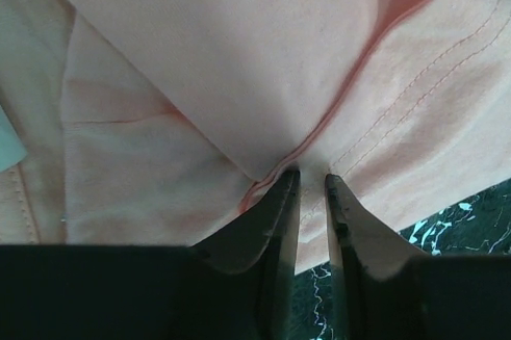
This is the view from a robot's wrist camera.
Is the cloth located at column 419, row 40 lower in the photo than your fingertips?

No

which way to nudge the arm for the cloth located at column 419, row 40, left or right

Right

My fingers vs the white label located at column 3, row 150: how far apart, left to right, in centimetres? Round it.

Left 7 cm

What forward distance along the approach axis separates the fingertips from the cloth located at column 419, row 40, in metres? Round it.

0.02 m

